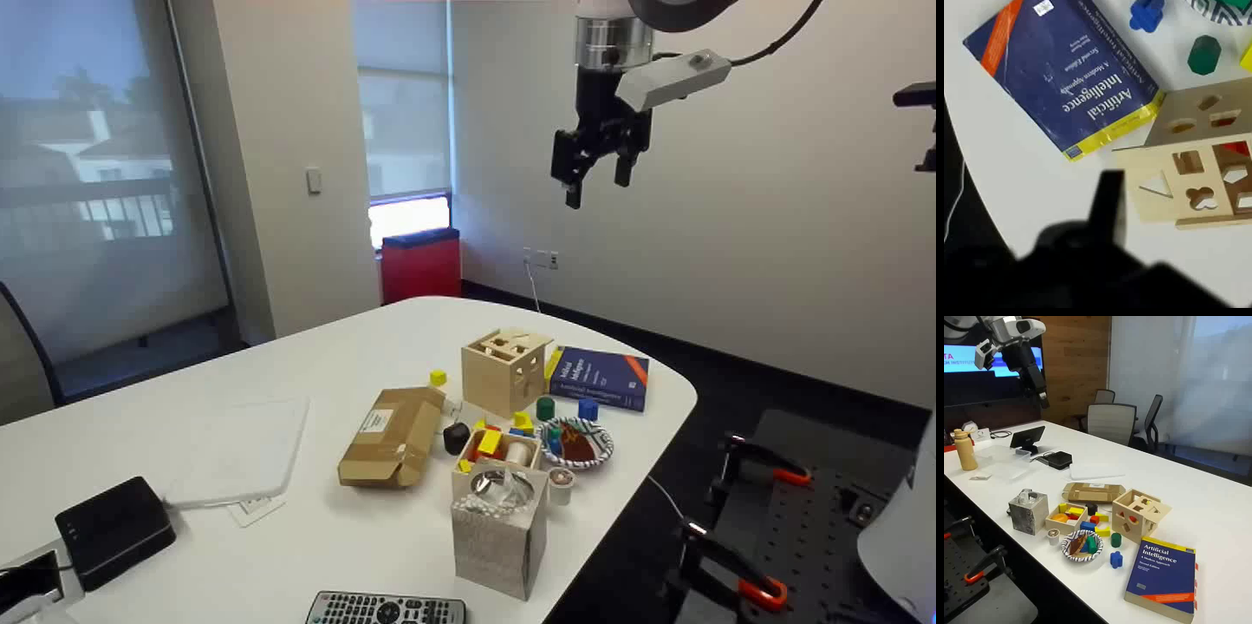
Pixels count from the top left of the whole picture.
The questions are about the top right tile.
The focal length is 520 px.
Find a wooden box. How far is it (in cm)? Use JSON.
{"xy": [1214, 172], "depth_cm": 65.9}
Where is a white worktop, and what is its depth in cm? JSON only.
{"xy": [1027, 172], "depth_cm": 91.6}
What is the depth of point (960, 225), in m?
2.12
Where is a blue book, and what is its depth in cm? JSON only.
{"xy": [1062, 68], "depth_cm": 72.2}
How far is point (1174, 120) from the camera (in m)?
0.68
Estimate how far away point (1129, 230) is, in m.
0.94
